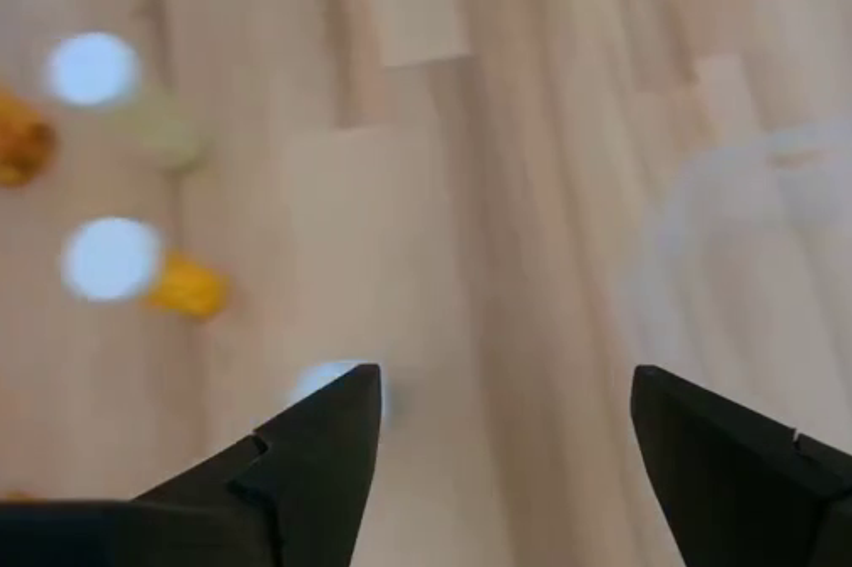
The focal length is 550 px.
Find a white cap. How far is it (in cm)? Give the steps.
Position in the image: (112, 264)
Endpoints: (63, 259), (161, 259)
Size in pixels = 161 - 63 = 98 px
Real size ~ 2.9 cm
Distance from the camera = focal length * real size / size in pixels = 550 * 2.9 / 98 = 16.3 cm
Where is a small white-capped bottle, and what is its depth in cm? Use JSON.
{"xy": [100, 83], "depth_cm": 17.7}
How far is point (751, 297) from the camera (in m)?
0.225
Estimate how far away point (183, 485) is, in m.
0.061
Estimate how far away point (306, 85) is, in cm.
24.4
